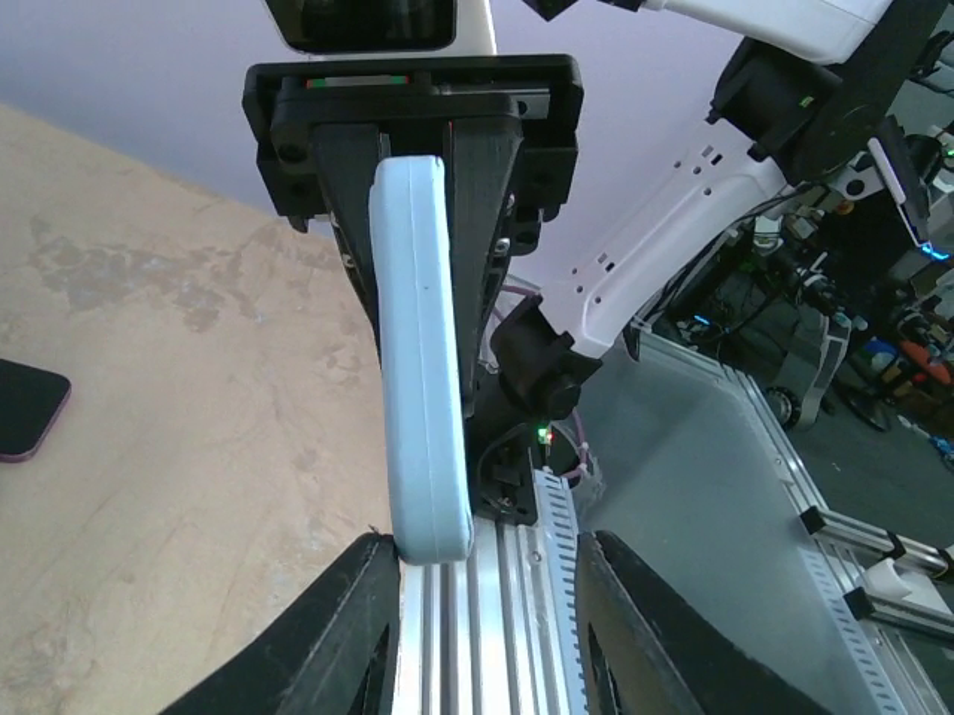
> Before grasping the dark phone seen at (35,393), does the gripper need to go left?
Yes
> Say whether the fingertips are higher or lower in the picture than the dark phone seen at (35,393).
Lower
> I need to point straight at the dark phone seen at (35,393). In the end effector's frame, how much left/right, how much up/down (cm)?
Left 29 cm, down 11 cm
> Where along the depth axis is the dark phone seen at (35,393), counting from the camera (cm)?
38 cm
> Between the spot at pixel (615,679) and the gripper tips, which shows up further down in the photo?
The spot at pixel (615,679)
